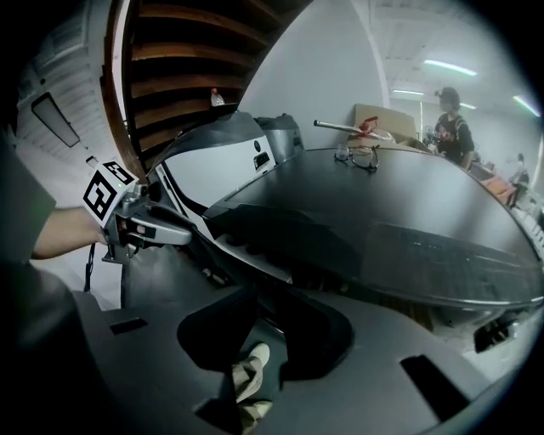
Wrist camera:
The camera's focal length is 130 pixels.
Input: Camera distance of the point at (194, 228) in cm? Leave out the unit.
Output: 21.7
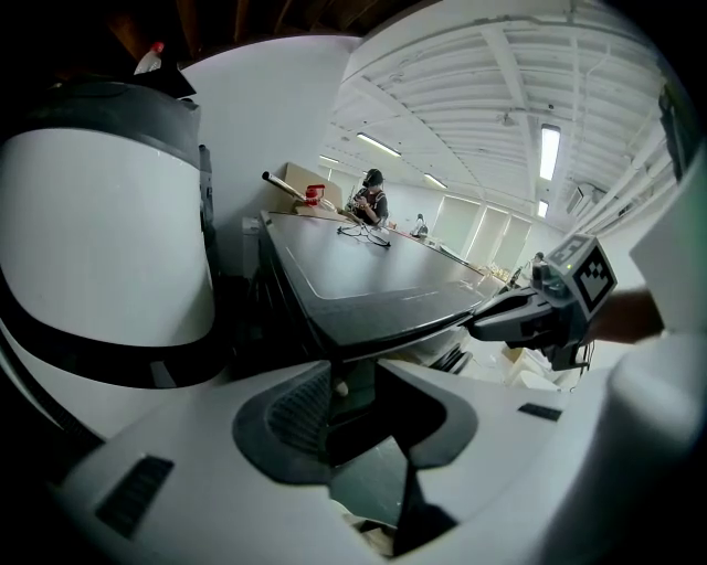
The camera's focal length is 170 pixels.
Input: Camera distance of the point at (314, 159) in cm? Leave out the unit.
Output: 125.2
